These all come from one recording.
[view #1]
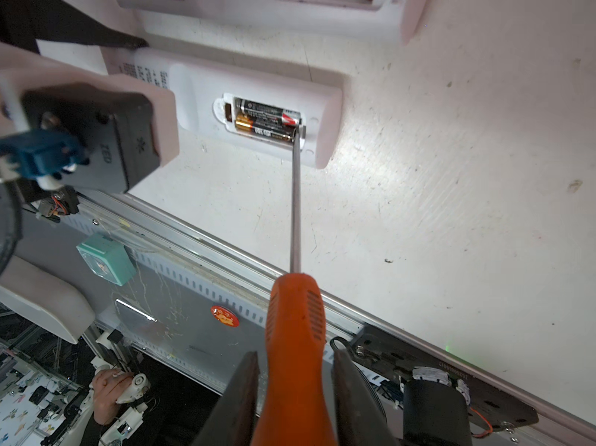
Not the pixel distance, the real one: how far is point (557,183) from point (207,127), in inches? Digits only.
8.9

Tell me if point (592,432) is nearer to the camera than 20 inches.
Yes

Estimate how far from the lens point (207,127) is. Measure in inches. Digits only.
7.2

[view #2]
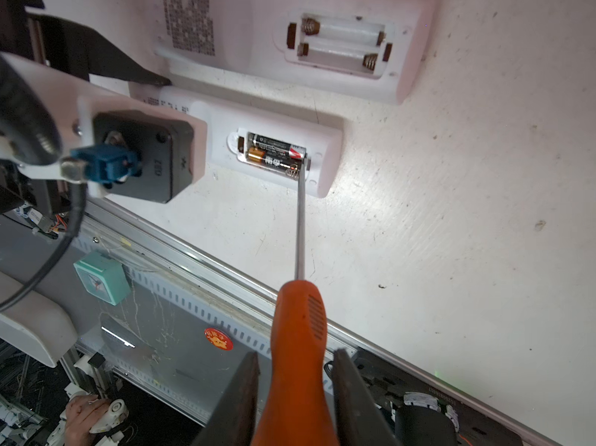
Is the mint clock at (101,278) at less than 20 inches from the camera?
Yes

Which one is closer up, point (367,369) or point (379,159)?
point (379,159)

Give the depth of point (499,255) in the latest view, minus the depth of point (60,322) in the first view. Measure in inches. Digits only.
-13.2

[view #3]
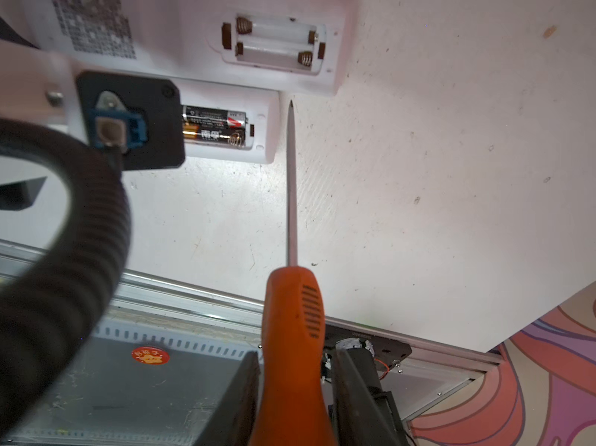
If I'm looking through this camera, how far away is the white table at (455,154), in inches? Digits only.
8.6

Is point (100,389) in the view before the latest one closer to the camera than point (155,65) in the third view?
No

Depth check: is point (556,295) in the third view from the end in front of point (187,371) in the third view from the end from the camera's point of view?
Yes

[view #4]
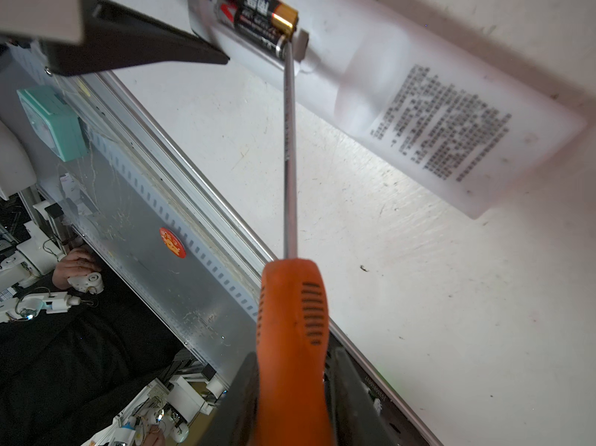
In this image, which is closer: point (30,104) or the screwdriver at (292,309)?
screwdriver at (292,309)

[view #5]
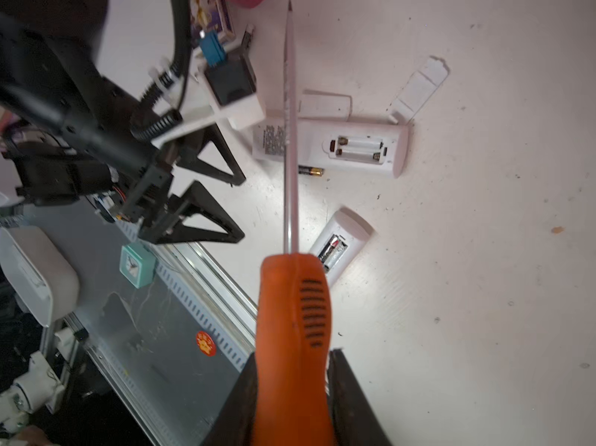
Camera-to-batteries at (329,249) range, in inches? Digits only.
12.0

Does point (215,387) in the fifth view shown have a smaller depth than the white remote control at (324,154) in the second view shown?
No

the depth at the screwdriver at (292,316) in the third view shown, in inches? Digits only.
3.1

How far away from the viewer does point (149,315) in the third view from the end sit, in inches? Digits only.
12.1

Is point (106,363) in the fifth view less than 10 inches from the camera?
No

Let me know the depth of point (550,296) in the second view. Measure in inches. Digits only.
7.6

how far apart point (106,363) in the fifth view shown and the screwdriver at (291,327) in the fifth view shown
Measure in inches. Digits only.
33.7

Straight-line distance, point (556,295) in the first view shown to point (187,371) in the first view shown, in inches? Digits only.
28.3

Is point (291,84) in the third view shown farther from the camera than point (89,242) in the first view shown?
No

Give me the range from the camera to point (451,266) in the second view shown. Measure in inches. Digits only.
8.1

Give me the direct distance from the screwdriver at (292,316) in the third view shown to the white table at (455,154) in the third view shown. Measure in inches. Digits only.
8.4

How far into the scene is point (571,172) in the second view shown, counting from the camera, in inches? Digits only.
6.0

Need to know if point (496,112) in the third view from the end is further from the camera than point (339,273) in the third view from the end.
No

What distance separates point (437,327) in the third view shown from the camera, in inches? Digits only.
14.8

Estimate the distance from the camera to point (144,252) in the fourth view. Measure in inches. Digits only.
17.0

